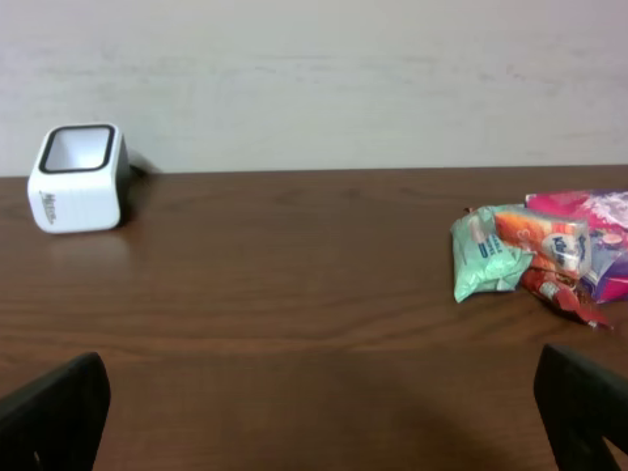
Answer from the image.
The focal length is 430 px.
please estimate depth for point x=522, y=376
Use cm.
30.4 centimetres
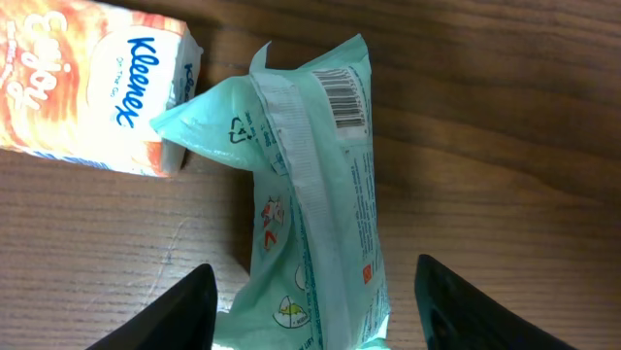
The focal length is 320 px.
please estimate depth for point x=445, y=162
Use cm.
14.2 centimetres
